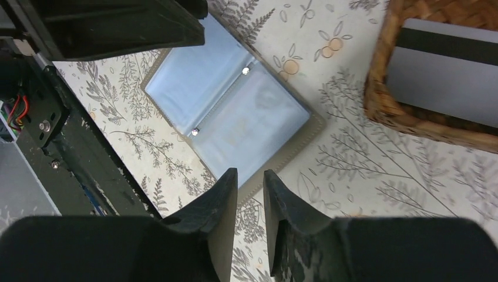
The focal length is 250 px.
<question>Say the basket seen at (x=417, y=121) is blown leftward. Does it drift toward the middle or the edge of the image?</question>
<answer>the middle</answer>
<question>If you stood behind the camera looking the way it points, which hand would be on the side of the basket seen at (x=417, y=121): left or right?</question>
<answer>right</answer>
